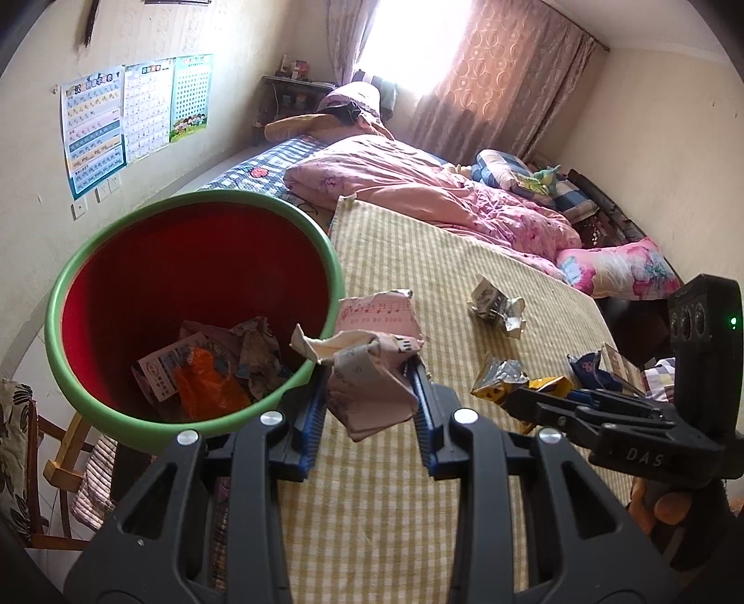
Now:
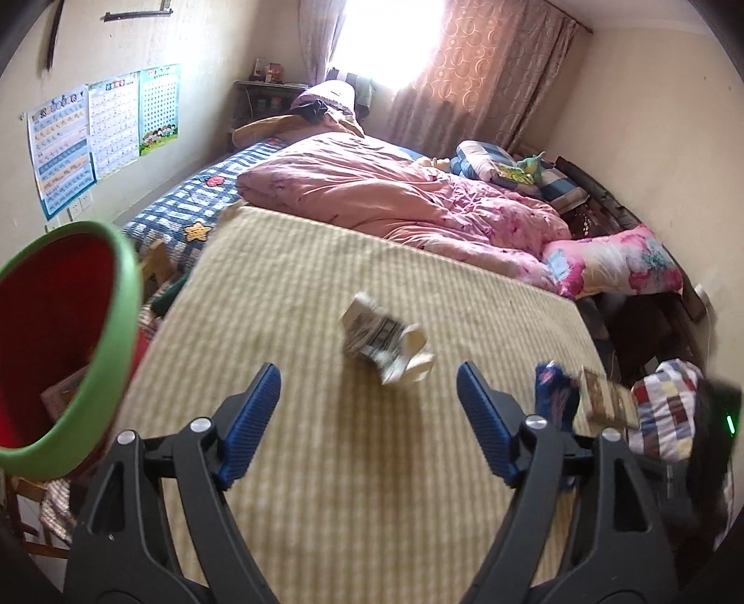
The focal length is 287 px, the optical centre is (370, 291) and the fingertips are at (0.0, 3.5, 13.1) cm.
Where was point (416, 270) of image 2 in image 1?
[493, 264]
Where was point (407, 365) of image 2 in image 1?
[519, 322]
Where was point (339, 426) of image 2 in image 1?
[480, 364]
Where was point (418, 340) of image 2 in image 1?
[522, 307]
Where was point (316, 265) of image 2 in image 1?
[433, 254]
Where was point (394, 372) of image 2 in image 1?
[512, 325]
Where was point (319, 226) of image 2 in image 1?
[421, 223]
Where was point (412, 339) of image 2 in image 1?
[521, 305]
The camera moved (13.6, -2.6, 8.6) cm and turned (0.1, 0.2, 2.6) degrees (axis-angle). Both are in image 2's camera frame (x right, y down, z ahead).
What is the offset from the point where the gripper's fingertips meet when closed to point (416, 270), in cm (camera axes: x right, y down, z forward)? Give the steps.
In image 1: (493, 264)
Lens distortion: too large to triangulate
Estimated depth ≈ 33.6 cm
Right of the camera = (x - centre x) * depth / focal length = (416 - 370) * 33.6 / 287 = 5.4 cm
Down from the camera = (y - centre y) * depth / focal length = (270 - 291) * 33.6 / 287 = -2.5 cm
From the fingertips = (right, down, depth) - fingertips = (5.4, -2.5, 33.6) - (0.0, 3.5, 13.1) = (5.4, -6.0, 20.5) cm
Between the fingers? no
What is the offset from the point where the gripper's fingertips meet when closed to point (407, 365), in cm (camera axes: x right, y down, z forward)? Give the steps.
In image 1: (519, 322)
Lens distortion: too large to triangulate
Estimated depth ≈ 19.9 cm
Right of the camera ≈ 2.7 cm
Down from the camera ≈ 5.3 cm
From the fingertips = (right, down, depth) - fingertips = (2.7, 5.3, 19.9) - (0.0, 3.5, 13.1) = (2.7, 1.8, 6.8) cm
Between the fingers? no
